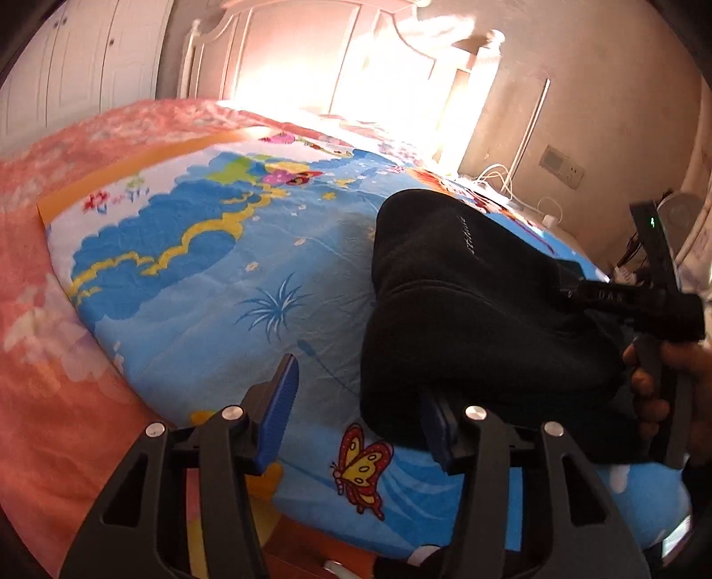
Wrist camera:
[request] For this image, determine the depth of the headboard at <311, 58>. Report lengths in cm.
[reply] 77.1 centimetres
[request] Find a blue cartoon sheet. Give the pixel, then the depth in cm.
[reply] <213, 276>, 18.6 centimetres
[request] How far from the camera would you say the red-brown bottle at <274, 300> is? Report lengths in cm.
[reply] I can't tell, because I don't see any red-brown bottle.
